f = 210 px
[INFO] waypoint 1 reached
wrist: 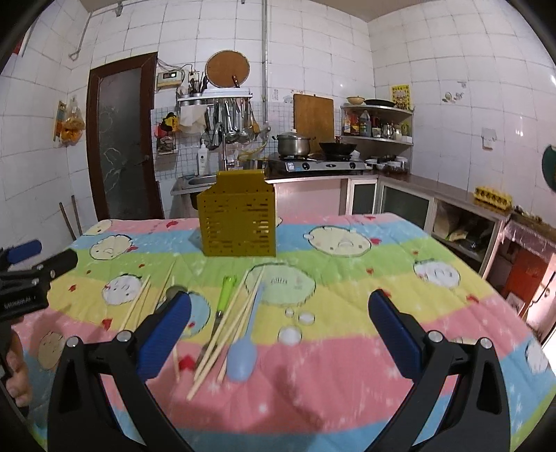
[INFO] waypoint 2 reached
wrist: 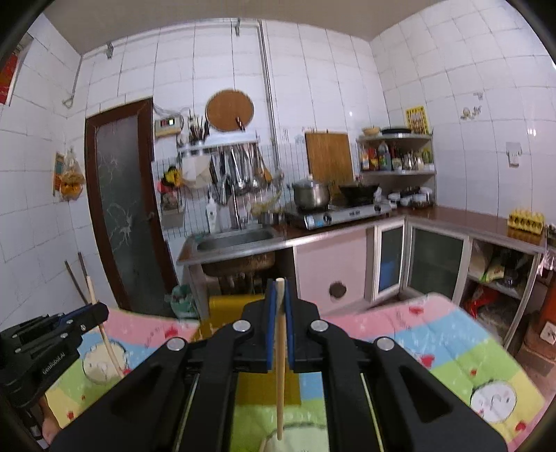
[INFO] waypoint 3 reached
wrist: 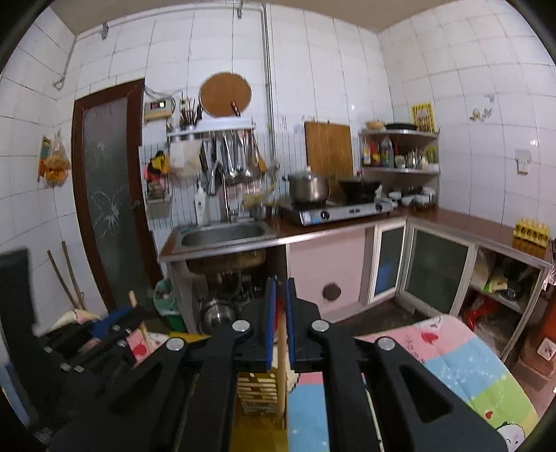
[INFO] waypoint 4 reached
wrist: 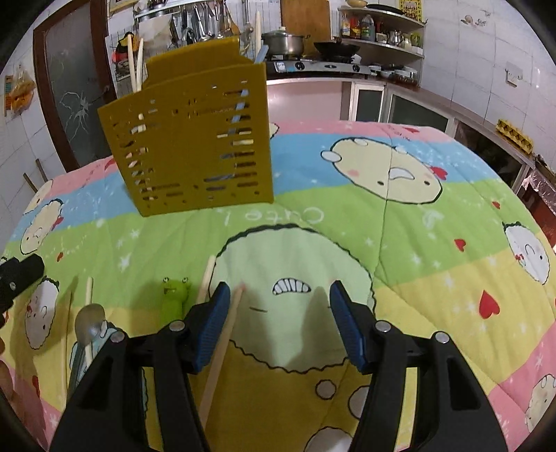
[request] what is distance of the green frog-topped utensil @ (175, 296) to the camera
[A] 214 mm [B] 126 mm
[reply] B
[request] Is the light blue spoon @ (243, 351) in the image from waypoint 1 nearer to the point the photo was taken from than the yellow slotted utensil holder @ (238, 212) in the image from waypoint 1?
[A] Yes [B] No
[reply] A
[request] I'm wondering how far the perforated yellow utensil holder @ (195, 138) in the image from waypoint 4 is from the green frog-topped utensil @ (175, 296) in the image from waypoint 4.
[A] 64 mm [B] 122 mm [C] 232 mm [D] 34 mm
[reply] B
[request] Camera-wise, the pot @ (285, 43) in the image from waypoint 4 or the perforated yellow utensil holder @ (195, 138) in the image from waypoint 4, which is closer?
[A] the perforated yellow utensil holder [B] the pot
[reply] A
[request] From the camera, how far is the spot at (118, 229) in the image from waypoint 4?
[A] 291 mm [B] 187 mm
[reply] B
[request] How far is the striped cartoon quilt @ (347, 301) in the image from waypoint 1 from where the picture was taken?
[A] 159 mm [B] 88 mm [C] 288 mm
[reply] C
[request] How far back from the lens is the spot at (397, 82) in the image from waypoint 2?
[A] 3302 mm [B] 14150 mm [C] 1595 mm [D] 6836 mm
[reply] C
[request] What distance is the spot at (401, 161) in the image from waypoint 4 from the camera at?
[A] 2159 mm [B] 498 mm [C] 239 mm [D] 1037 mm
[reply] C
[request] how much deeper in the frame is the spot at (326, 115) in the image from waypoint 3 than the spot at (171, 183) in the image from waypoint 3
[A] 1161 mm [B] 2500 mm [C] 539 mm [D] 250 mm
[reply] D
